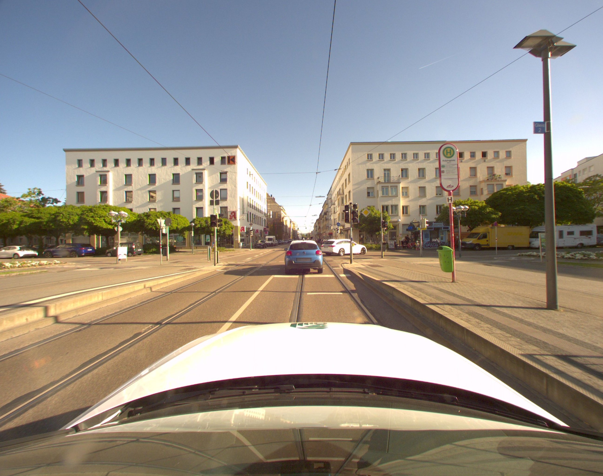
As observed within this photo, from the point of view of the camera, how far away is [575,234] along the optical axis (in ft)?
83.3

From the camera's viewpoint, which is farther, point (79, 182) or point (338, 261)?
point (79, 182)

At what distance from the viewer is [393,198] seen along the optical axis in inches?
1506

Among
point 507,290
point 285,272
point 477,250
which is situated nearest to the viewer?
point 507,290

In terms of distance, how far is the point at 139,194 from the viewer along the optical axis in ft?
129

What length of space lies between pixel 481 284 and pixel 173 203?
144 ft

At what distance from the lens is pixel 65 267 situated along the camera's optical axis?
14.1m

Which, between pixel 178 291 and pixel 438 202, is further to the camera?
pixel 438 202

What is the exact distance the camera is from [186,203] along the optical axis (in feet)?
129

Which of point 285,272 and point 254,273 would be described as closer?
point 285,272

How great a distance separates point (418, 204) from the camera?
128 feet

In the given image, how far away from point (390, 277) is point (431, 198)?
124 ft

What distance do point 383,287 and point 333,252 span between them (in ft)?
43.5

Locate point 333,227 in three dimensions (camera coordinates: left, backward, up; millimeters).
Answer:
(-7824, -63001, 2516)

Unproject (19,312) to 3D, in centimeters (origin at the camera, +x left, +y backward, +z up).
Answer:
(499, -394, -131)

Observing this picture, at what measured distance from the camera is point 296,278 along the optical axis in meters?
8.87

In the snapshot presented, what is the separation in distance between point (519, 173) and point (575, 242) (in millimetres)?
18763

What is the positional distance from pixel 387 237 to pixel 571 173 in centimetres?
6128

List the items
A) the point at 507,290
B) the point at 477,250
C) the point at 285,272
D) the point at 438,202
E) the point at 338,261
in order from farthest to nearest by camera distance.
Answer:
the point at 438,202, the point at 477,250, the point at 338,261, the point at 285,272, the point at 507,290

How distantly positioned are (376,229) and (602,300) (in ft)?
82.3

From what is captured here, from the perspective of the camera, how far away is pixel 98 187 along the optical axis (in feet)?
129

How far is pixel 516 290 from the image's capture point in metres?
5.35

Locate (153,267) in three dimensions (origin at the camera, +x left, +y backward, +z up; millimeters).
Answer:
(9108, -13501, -1850)
